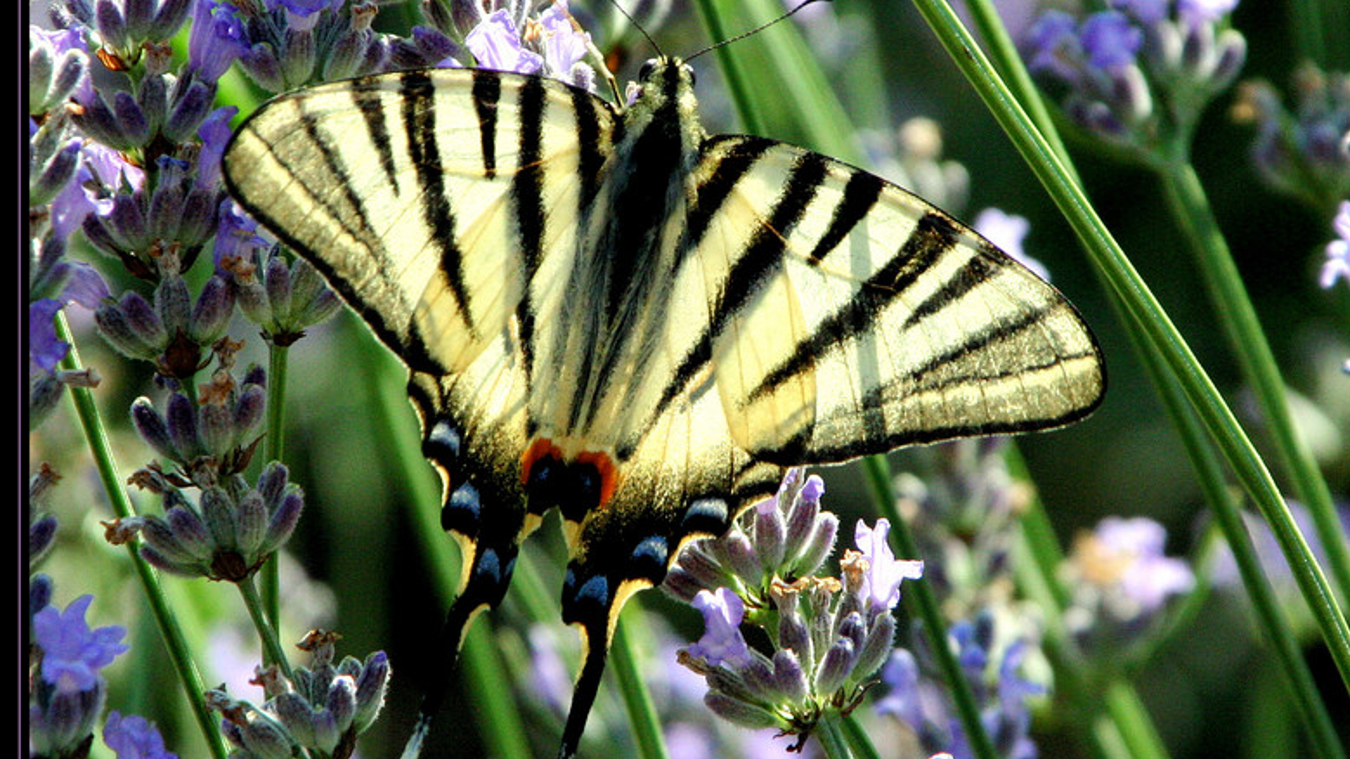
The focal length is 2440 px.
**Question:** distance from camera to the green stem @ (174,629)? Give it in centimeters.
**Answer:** 18.8 centimeters, roughly.

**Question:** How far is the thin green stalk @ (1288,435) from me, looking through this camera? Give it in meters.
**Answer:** Roughly 0.213 meters from the viewpoint.

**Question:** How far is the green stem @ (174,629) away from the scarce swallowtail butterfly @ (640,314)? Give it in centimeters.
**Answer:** Around 4.6 centimeters, point to point.

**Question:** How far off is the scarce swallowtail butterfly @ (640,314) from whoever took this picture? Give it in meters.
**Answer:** 0.206 meters, roughly.

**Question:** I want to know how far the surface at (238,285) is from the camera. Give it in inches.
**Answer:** I'd say 7.3 inches.

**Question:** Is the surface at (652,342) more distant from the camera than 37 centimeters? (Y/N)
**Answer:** N.

